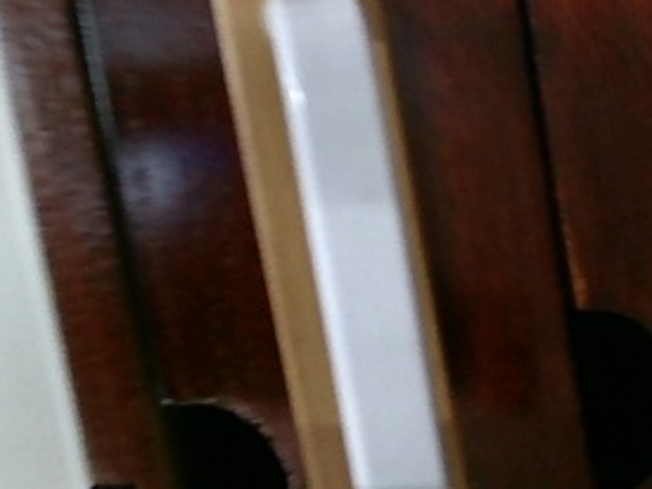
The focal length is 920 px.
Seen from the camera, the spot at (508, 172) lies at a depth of 0.170 m.
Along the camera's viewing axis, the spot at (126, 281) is 0.172 m out.
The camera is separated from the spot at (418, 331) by 0.145 m.
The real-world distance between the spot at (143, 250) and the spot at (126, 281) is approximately 0.006 m.
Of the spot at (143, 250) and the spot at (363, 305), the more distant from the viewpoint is the spot at (143, 250).
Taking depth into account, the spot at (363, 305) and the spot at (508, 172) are 0.045 m apart.
